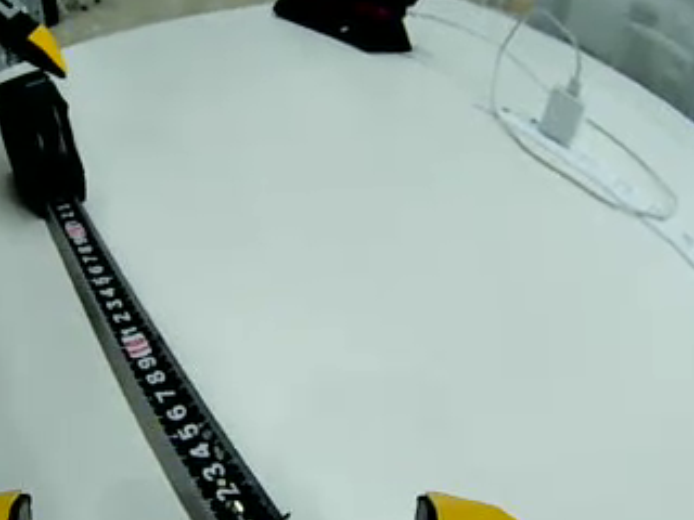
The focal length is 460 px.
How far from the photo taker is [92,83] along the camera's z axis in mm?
401

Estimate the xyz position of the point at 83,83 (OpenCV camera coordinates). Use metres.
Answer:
(-0.266, -0.193, 0.399)

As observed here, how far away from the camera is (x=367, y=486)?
6.72 inches

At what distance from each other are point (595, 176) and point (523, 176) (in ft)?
0.334

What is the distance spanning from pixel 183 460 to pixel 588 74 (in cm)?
84.9

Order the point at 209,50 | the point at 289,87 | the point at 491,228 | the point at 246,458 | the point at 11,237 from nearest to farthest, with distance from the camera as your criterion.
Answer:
1. the point at 246,458
2. the point at 11,237
3. the point at 491,228
4. the point at 289,87
5. the point at 209,50

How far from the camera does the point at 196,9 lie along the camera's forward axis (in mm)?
2786

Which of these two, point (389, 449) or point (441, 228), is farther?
point (441, 228)

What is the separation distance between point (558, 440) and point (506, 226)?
0.516ft

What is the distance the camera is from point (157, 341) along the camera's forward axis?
0.185 meters

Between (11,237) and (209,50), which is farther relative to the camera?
(209,50)

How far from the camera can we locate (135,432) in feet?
0.546

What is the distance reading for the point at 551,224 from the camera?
0.326 m

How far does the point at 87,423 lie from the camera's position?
0.535 feet

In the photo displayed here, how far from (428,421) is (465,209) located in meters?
0.168

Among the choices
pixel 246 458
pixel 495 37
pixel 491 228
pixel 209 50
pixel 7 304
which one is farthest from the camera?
pixel 495 37

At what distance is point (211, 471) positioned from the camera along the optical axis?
148 mm

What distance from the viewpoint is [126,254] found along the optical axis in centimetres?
23.7

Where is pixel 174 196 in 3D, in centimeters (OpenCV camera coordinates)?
(-11.0, -4.2, 28.0)

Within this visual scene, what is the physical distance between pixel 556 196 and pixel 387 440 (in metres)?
0.266

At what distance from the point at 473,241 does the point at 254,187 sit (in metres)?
0.149

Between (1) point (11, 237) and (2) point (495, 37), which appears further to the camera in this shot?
(2) point (495, 37)

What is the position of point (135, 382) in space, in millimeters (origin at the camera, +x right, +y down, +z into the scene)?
(-92, 55, 182)
